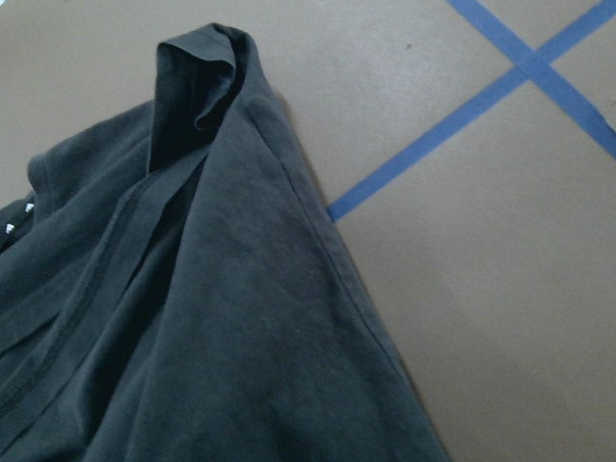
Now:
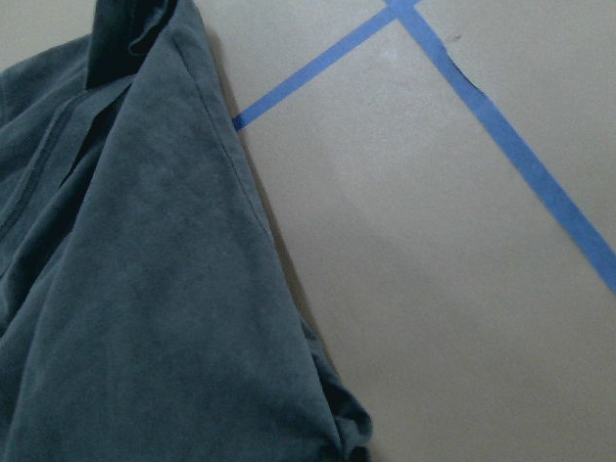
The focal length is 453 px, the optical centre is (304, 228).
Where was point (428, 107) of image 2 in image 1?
[590, 190]
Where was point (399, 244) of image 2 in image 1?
[576, 367]
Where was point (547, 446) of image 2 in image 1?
out of view
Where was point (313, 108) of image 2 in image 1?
[434, 190]
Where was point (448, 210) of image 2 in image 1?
out of view
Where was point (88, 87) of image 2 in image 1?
[152, 169]
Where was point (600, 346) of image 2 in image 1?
out of view
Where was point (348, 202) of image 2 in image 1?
[498, 310]
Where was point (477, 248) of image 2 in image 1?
out of view
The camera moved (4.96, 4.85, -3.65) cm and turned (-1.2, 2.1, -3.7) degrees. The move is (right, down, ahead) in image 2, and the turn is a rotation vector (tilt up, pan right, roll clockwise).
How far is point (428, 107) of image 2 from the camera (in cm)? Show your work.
In image 1: (590, 190)
Lens distortion: small
Without the rotation = (590, 190) rotated by (1.2, -2.1, 3.7) degrees = (570, 199)
Disparity in x = 570 − 428 = 142 px
Pixels from centre = 570 − 304 = 266 px
Depth = (focal length × move right − pixels from centre × move ahead) ÷ disparity = (453 × 4.96 − 266 × (-3.65)) ÷ 142 = (2246.88 − (-970.9)) ÷ 142 = 3217.78 ÷ 142 = 22.7 cm
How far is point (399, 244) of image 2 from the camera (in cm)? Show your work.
In image 1: (576, 367)
Lens distortion: small
Without the rotation = (576, 367) rotated by (1.2, -2.1, 3.7) degrees = (543, 370)
Disparity in x = 543 − 399 = 144 px
Pixels from centre = 543 − 304 = 239 px
Depth = (focal length × move right − pixels from centre × move ahead) ÷ disparity = (453 × 4.96 − 239 × (-3.65)) ÷ 144 = (2246.88 − (-872.35)) ÷ 144 = 3119.23 ÷ 144 = 21.7 cm
